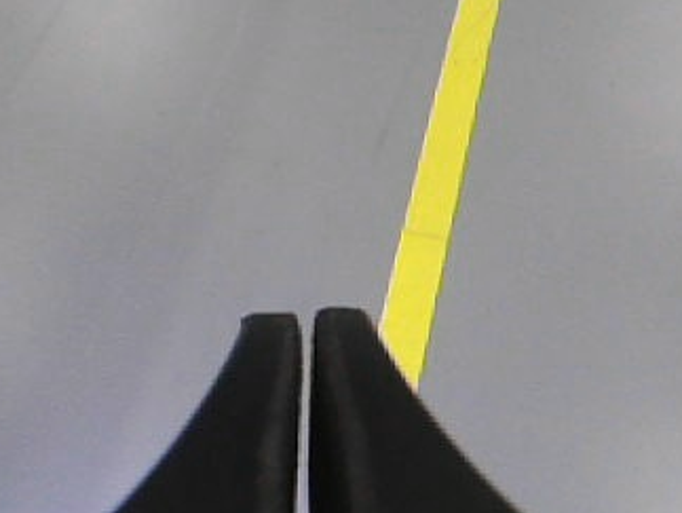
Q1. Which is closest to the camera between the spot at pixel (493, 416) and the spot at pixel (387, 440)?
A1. the spot at pixel (387, 440)

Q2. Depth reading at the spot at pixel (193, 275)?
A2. 1237 millimeters

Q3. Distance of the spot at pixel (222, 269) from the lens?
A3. 1240 millimeters

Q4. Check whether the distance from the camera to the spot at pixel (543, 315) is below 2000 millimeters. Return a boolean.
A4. true

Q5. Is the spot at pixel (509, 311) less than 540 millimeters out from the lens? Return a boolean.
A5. false

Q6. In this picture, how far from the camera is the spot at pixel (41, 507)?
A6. 1108 millimeters

